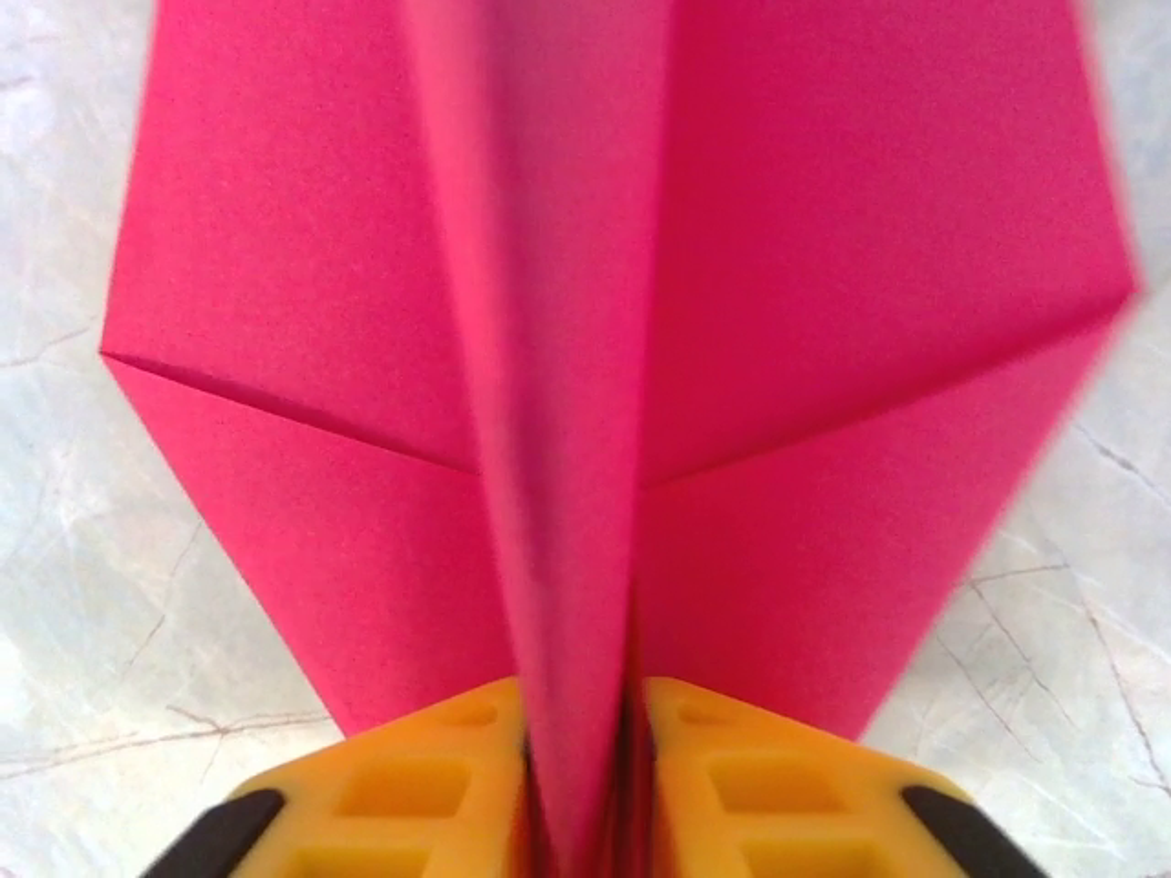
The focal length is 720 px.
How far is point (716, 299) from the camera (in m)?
0.08
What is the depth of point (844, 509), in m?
0.08
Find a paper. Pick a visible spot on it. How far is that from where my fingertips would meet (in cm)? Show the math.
Where the fingertips would meet: at (588, 712), depth ≈ 9.3 cm
Paper: at (526, 311), depth ≈ 7.7 cm
Forward = object depth − fingertip depth = 7.7 − 9.3 = -1.6 cm
Right of the fingertips ≈ -0.7 cm
Down from the fingertips ≈ -4.9 cm
Distance = √(forward² + right² + down²) = √((-1.6)² + (-0.7)² + (-4.9)²) = 5.2 cm
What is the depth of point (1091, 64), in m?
0.07
